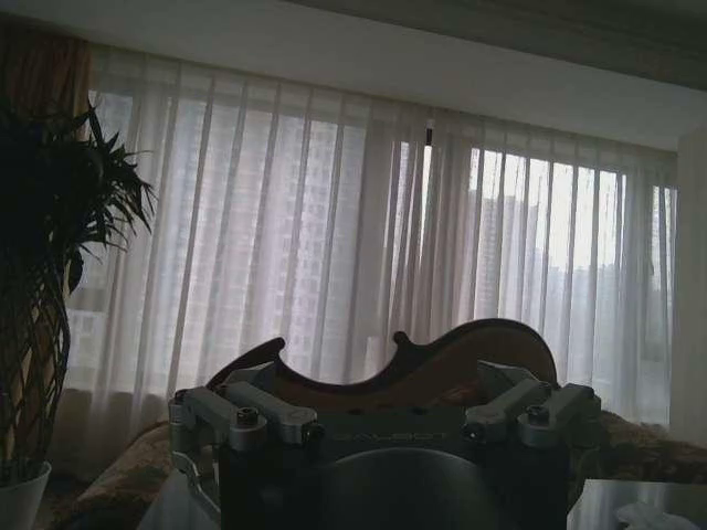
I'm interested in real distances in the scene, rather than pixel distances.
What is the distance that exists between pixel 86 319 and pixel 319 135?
1.657 meters

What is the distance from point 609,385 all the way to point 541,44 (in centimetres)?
217.4

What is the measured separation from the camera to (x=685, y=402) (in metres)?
2.269

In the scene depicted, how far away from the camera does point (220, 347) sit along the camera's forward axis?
2.408m

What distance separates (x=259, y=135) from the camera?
252.7cm

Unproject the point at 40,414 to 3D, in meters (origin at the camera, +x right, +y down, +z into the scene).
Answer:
(-1.215, 0.560, 1.665)

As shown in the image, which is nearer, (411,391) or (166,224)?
(411,391)

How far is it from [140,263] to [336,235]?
109.6cm

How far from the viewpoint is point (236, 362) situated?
1.834m

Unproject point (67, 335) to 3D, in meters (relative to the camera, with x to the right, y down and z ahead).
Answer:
(-1.121, 0.255, 1.685)

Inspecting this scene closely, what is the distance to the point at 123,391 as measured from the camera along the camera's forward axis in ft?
7.619

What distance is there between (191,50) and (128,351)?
162.3cm

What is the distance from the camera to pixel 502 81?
215.5cm

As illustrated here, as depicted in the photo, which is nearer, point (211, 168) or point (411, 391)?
point (411, 391)

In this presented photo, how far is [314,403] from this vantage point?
179.8 centimetres

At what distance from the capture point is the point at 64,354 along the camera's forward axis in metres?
1.686

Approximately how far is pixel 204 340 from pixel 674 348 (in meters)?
2.577

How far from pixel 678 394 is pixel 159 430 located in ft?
8.311

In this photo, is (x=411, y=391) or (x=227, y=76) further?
(x=227, y=76)

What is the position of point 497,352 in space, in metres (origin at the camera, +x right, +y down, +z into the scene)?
(0.658, 0.382, 2.003)

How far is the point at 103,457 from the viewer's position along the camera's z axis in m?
2.285
